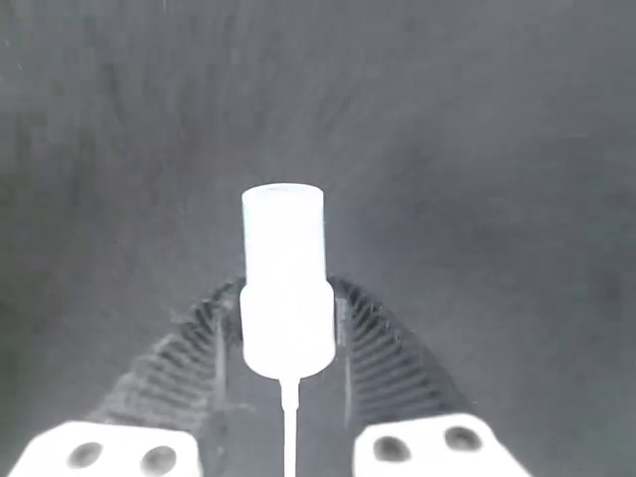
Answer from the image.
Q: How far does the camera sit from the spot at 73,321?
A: roughly 186 mm
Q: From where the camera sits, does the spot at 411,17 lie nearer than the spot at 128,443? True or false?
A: false
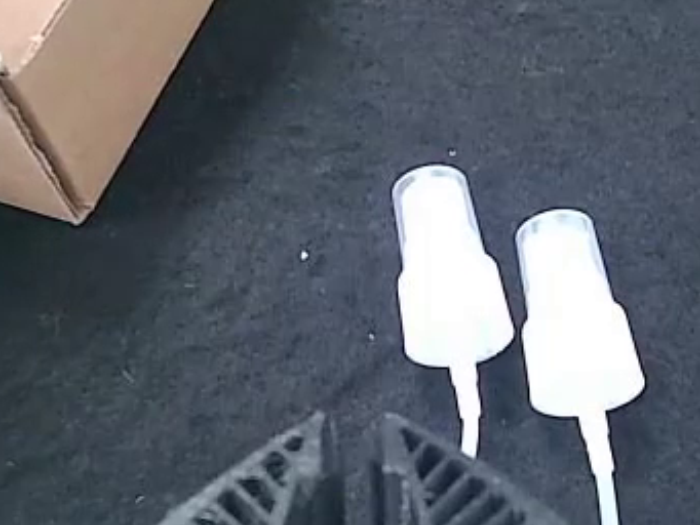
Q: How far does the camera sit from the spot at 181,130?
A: roughly 243 mm
